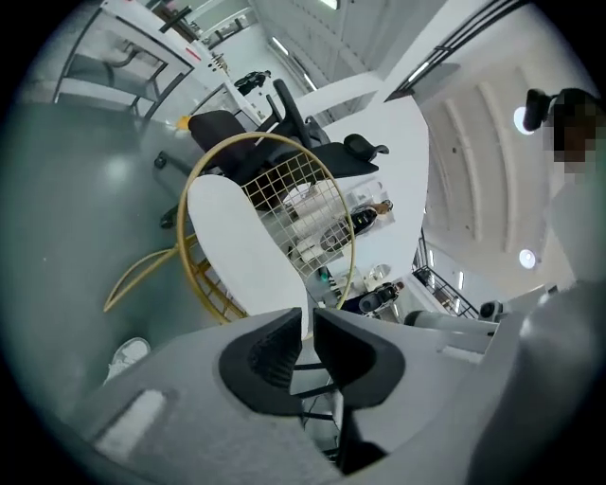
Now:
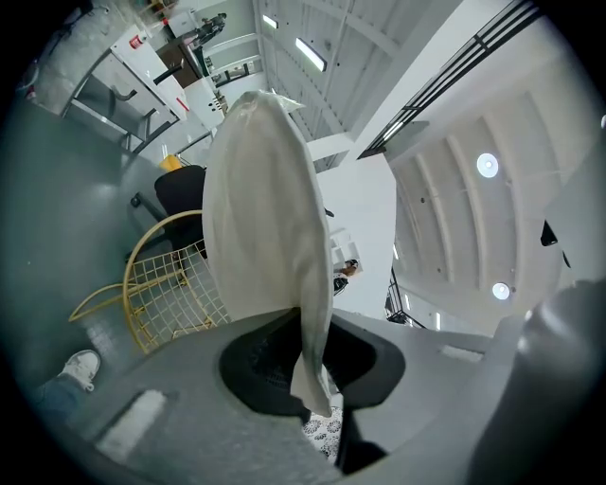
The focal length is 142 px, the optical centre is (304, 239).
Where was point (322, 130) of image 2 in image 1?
[341, 71]
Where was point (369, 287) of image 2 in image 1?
[399, 239]
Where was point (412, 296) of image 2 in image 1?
[437, 252]
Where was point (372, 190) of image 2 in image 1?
[403, 136]
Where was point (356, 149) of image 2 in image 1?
[385, 89]
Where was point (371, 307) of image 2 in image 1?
[400, 259]
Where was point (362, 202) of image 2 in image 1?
[392, 148]
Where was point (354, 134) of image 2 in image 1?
[383, 72]
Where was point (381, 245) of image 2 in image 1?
[412, 196]
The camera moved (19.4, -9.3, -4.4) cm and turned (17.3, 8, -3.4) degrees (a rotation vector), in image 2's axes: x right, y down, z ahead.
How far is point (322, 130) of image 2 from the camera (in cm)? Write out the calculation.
In image 1: (341, 71)
Lens distortion: too large to triangulate
Depth by eye ≈ 303.0 cm
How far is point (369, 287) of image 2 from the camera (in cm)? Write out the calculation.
In image 1: (399, 239)
Lens distortion: too large to triangulate
Depth by eye ≈ 295.3 cm
